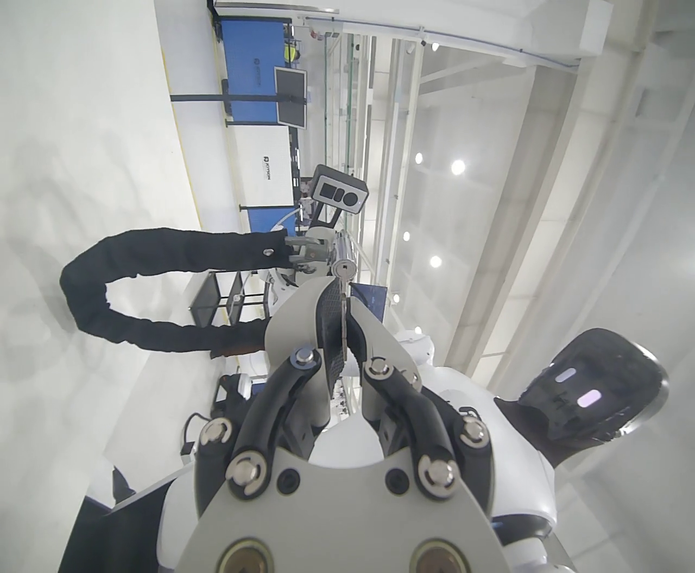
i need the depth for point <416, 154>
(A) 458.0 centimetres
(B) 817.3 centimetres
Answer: A
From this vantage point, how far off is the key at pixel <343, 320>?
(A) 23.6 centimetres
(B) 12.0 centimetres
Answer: B
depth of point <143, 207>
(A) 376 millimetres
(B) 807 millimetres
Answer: A
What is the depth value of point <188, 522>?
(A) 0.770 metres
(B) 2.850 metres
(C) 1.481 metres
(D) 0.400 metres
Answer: D
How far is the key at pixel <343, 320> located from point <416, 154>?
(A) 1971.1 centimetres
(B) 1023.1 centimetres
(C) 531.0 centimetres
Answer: C
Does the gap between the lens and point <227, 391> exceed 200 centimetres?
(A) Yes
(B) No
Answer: A
